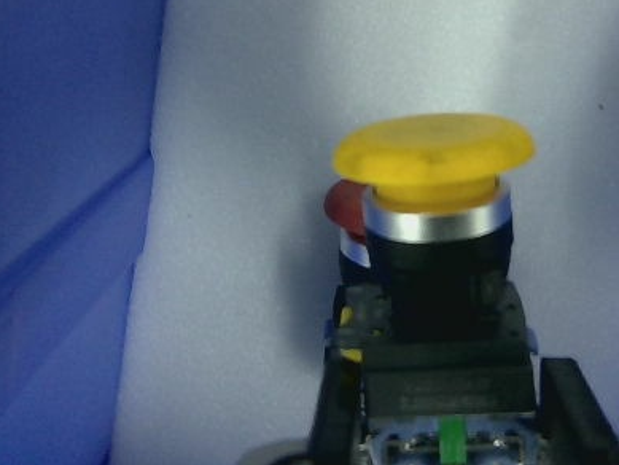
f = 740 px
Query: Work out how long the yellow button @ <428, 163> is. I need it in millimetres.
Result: 38 mm.
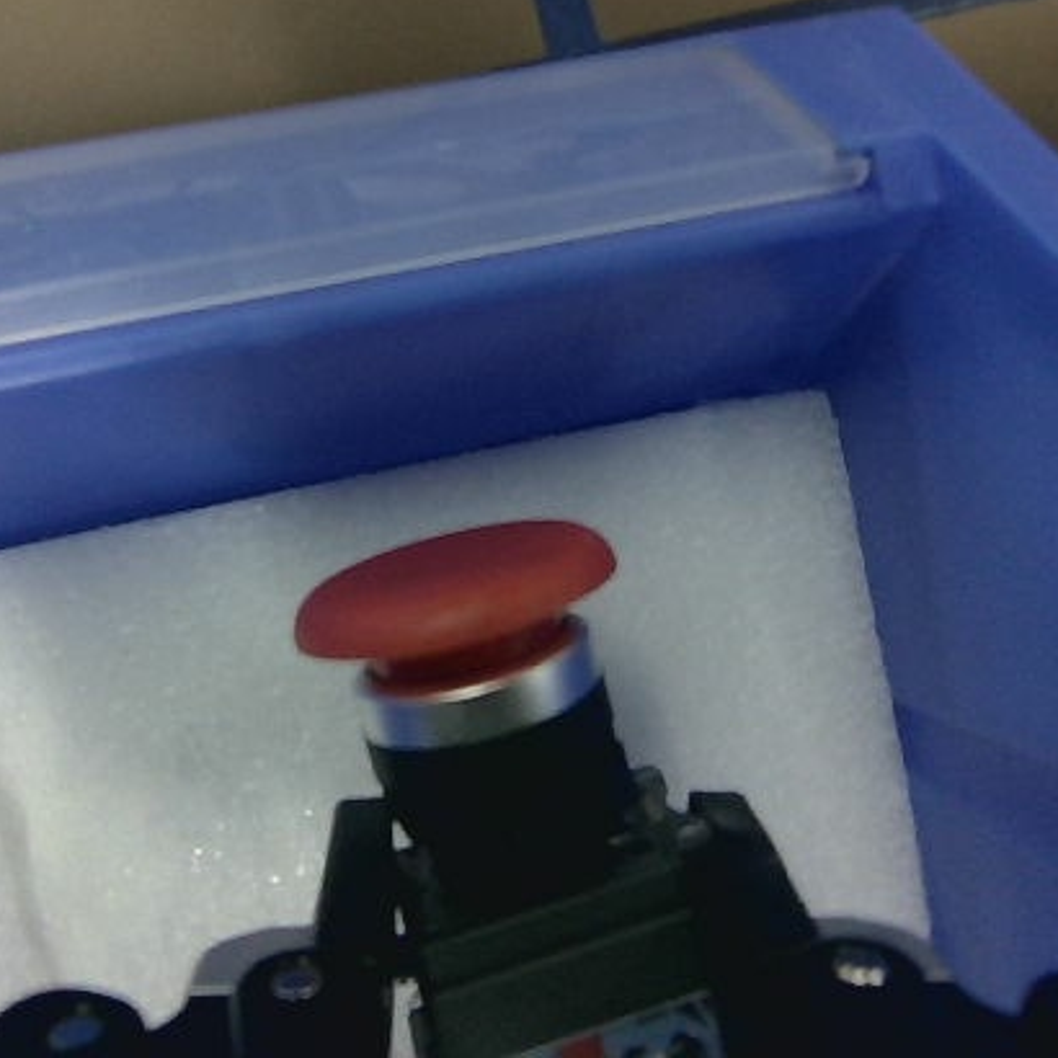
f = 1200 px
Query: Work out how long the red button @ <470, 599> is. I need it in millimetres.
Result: 37 mm.
